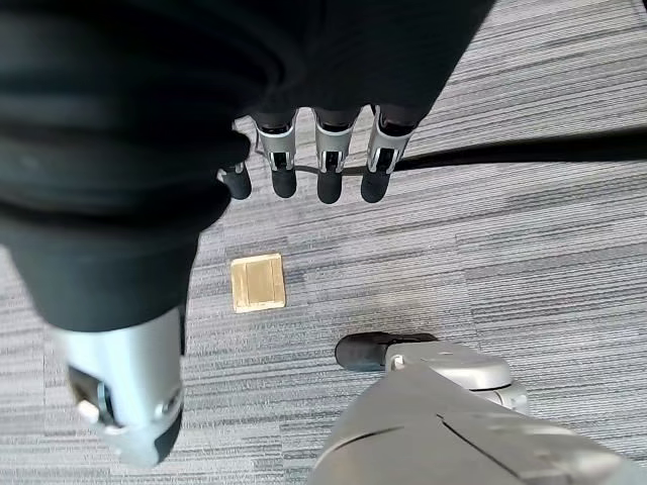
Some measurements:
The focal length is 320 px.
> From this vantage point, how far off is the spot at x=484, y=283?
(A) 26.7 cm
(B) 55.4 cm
B
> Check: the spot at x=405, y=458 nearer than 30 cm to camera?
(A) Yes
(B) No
A
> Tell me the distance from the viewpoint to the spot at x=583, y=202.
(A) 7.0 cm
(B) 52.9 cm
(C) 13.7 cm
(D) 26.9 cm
B
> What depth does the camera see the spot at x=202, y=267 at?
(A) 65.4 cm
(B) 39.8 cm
A
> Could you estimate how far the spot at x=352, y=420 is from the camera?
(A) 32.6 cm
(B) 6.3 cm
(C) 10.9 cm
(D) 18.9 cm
D
